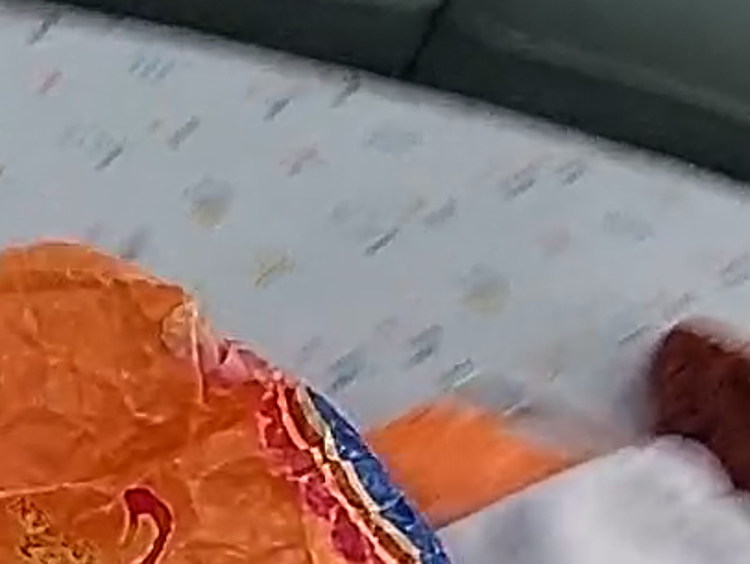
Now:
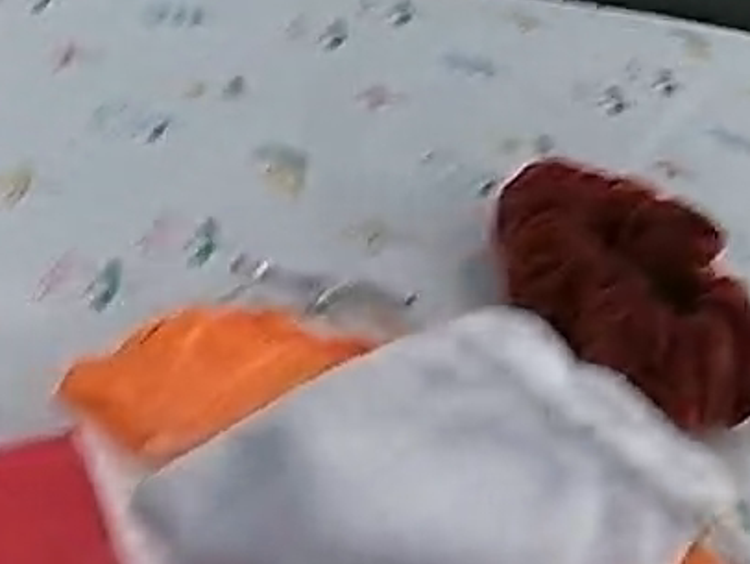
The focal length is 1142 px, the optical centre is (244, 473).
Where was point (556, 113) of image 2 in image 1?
[690, 276]
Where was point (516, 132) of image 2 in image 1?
[659, 288]
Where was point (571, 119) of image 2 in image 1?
[701, 283]
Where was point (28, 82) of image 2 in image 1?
[271, 177]
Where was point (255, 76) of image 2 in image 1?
[456, 206]
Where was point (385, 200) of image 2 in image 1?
[558, 332]
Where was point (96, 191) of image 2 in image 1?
[333, 286]
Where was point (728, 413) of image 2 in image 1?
out of view
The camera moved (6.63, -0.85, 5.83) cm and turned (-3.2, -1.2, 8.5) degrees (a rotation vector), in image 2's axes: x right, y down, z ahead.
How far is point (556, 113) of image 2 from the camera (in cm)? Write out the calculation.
Match in image 1: (690, 276)
Lens distortion: too large to triangulate
Depth ≈ 35.1 cm
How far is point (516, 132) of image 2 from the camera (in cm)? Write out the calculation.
Match in image 1: (659, 288)
Lens distortion: too large to triangulate
Depth ≈ 34.2 cm
